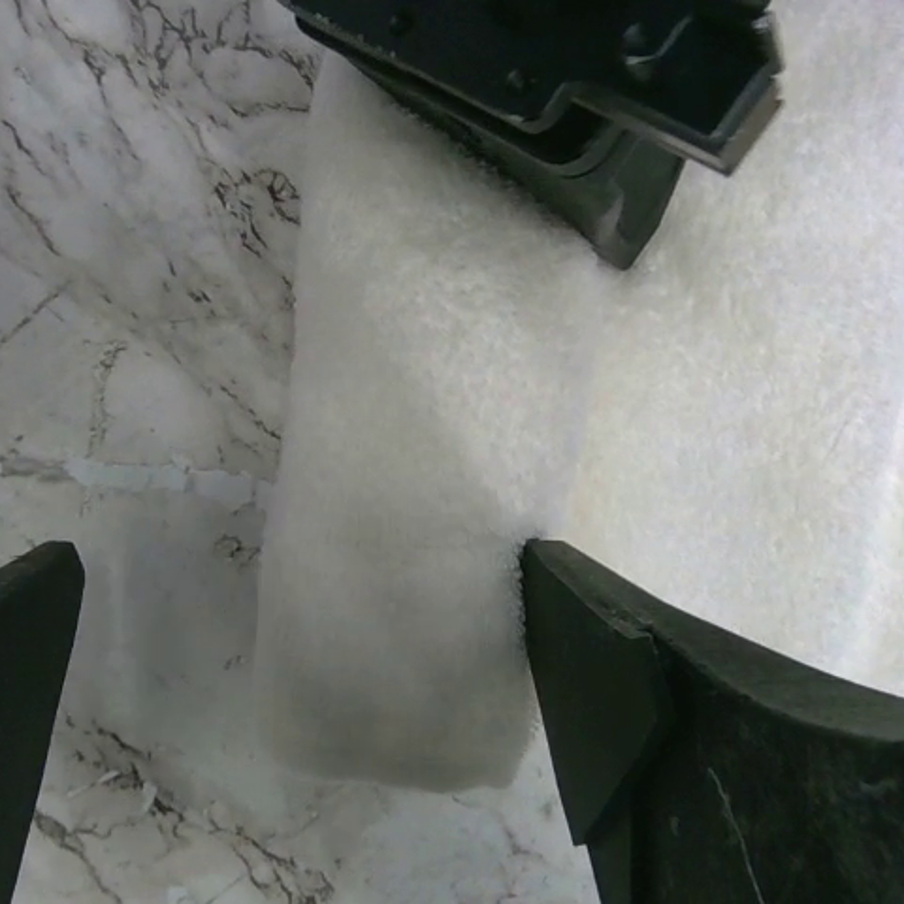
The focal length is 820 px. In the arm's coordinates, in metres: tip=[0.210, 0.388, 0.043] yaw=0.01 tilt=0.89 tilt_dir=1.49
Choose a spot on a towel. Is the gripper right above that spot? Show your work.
Towel: pixel (782, 413)
Spot straight below the gripper: (298, 555)
Offset right in the picture ≈ 0.103 m
Offset up in the picture ≈ 0.027 m
Picture right, in the arm's axes = (cos(yaw), sin(yaw)) = (cos(0.01), sin(0.01)) = (1.000, 0.010)
Picture up, in the arm's axes = (-sin(yaw), cos(yaw)) = (-0.010, 1.000)
Move = offset right * picture right + offset up * picture up = 0.103 * (1.000, 0.010) + 0.027 * (-0.010, 1.000) = (0.103, 0.028) m
Target = tip + move = (0.210, 0.388) + (0.103, 0.028) = (0.313, 0.416) m
Distance to move = sqrt(0.103^2 + 0.028^2) = 0.107 m
Lined up (within 0.02 m)? 0.107 >= 0.02, so no
